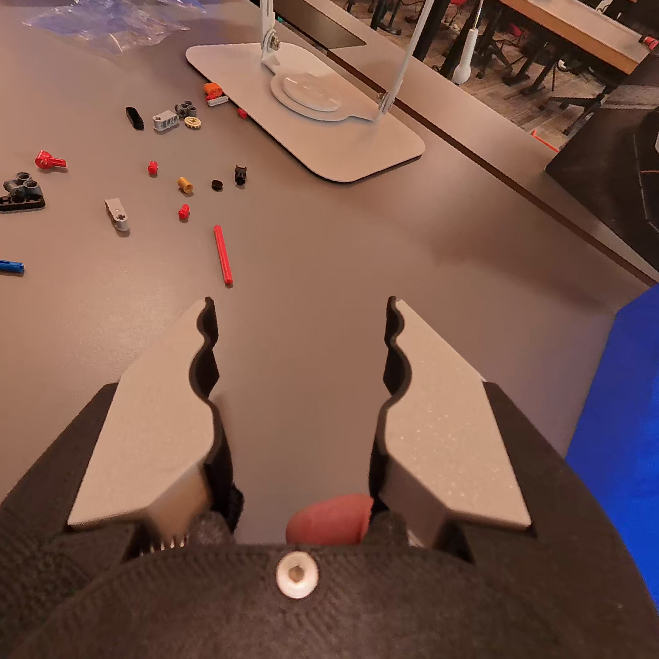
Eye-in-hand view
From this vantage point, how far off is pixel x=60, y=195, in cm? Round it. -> 20 cm.
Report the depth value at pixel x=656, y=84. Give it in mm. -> 364 mm.
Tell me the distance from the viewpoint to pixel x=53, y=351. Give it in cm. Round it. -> 15 cm.
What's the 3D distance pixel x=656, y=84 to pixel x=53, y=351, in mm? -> 544 mm.
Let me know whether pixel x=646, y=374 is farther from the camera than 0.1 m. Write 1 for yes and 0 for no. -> 1
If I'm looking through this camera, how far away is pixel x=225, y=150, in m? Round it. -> 0.28 m.
